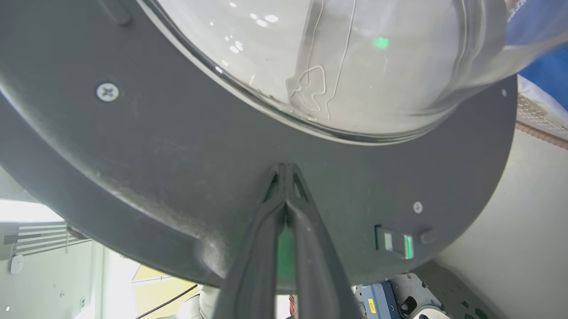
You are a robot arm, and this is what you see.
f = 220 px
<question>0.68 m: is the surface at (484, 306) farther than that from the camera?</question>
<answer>No</answer>
